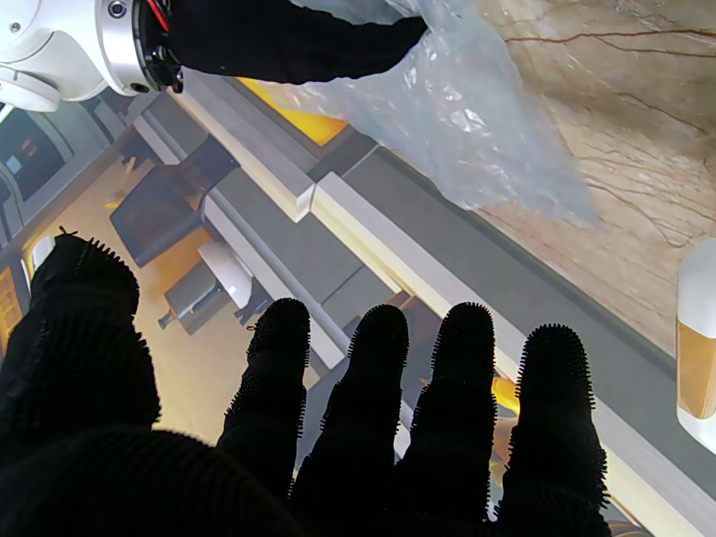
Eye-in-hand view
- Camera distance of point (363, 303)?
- 0.555 meters
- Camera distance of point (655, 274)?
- 0.343 meters
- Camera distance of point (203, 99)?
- 0.810 meters
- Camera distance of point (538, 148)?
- 0.326 meters
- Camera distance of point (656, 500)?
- 0.408 meters
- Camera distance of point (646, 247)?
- 0.325 meters
